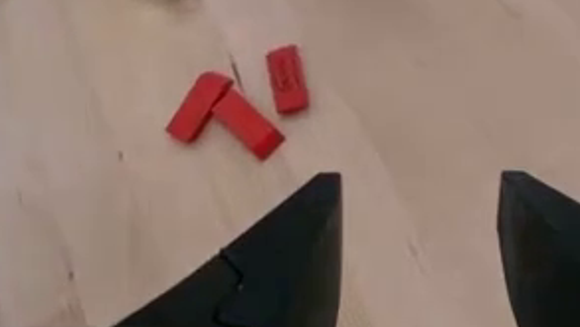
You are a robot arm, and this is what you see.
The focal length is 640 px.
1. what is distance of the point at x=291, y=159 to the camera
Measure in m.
Around 0.38 meters.
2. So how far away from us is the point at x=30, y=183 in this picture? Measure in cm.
Roughly 44 centimeters from the viewpoint.
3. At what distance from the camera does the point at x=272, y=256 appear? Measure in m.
0.08 meters.
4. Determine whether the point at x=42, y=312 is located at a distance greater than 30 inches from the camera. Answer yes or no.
no
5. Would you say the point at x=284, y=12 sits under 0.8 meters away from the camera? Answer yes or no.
yes
